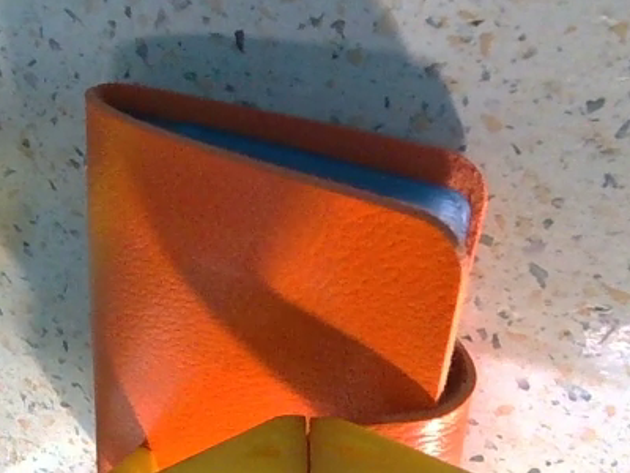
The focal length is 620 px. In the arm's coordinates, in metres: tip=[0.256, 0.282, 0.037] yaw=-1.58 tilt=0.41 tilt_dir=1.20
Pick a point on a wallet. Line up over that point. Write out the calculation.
Wallet: at (279, 257)
Going straight down, the gripper lands at: (338, 404)
Error right in the picture ≈ -0.009 m
Error up in the picture ≈ 0.026 m
Picture right, in the arm's axes = (cos(yaw), sin(yaw)) = (cos(-1.58), sin(-1.58)) = (-0.009, -1.000)
Picture up, in the arm's axes = (-sin(yaw), cos(yaw)) = (1.000, -0.009)
Move = error right × picture right + error up × picture up = -0.009 × (-0.009, -1.000) + 0.026 × (1.000, -0.009) = (0.026, 0.009) m
New position = tip + move = (0.256, 0.282) + (0.026, 0.009) = (0.282, 0.291) m
Distance to move = √(0.026² + 0.009²) = 0.028 m
Lined up before the move (within 0.02 m)? 0.028 ≥ 0.02, so no
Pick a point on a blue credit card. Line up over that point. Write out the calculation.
Blue credit card: at (433, 199)
Going straight down, the gripper lands at: (338, 404)
Error right in the picture ≈ 0.013 m
Error up in the picture ≈ 0.035 m
Picture right, in the arm's axes = (cos(yaw), sin(yaw)) = (cos(-1.58), sin(-1.58)) = (-0.009, -1.000)
Picture up, in the arm's axes = (-sin(yaw), cos(yaw)) = (1.000, -0.009)
Move = error right × picture right + error up × picture up = 0.013 × (-0.009, -1.000) + 0.035 × (1.000, -0.009) = (0.035, -0.013) m
New position = tip + move = (0.256, 0.282) + (0.035, -0.013) = (0.291, 0.269) m
Distance to move = √(0.035² + (-0.013)²) = 0.037 m
Lined up before the move (within 0.02 m)? 0.037 ≥ 0.02, so no
